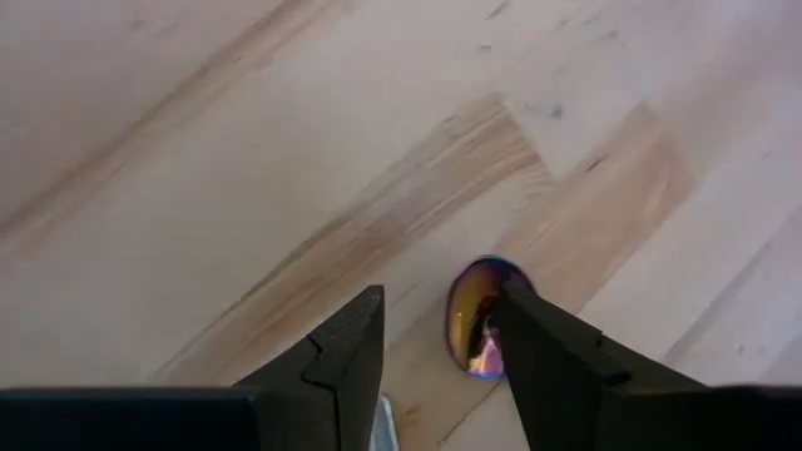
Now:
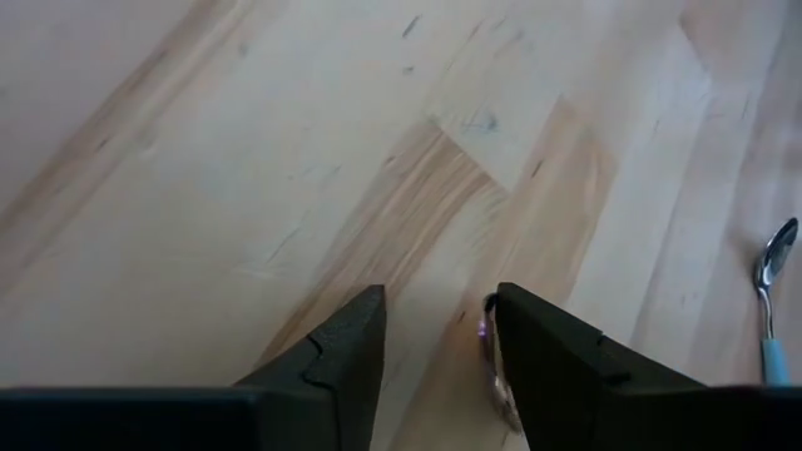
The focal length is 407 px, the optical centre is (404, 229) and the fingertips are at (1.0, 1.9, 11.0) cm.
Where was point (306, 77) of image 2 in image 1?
[393, 39]
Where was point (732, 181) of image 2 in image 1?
out of view
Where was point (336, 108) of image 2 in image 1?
[411, 68]
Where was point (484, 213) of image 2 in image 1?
[525, 189]
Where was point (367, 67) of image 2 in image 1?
[447, 39]
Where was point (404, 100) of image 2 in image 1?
[474, 73]
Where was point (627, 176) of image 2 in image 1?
[705, 197]
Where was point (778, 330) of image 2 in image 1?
out of view
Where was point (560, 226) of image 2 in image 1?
[606, 224]
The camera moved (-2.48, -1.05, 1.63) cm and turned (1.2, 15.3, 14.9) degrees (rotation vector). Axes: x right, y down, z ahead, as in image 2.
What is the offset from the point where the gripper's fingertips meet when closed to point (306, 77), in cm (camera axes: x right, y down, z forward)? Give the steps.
Match in image 1: (393, 39)
Lens distortion: small
Corrected for the turn = (393, 39) rotated by (-1.2, -15.3, -14.9) degrees = (231, 62)
Parallax in x = 231 − 306 = -75 px
Pixels from centre = 231 − 404 = -173 px
Depth = (focal length × move right − pixels from centre × move ahead) ÷ parallax = (407 × (-2.48) − (-173) × 1.63) ÷ (-75) = (-1009.36 − (-281.99)) ÷ (-75) = -727.37 ÷ (-75) = 9.7 cm
Right of the camera = (x − centre x) × depth ÷ focal length = (306 − 404) × 9.7 ÷ 407 = -2.3 cm
Down from the camera = (y − centre y) × depth ÷ focal length = (77 − 229) × 9.7 ÷ 407 = -3.6 cm
From the fingertips = (right, down, depth) − fingertips = (-2.3, -3.6, 9.7) − (1.0, 1.9, 11.0) = (-3.3, -5.5, -1.3) cm
Would the fingertips close on that exact spot? no
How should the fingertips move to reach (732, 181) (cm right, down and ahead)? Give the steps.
Match in image 1: out of view, so can't triangulate
Depth ≈ 20.4 cm
Right of the camera ≈ 16.7 cm
Down from the camera ≈ -2.5 cm
From the fingertips = (right, down, depth) − fingertips = (16.7, -2.5, 20.4) − (1.0, 1.9, 11.0) = (15.7, -4.4, 9.4) cm
Would the fingertips close on that exact spot? no
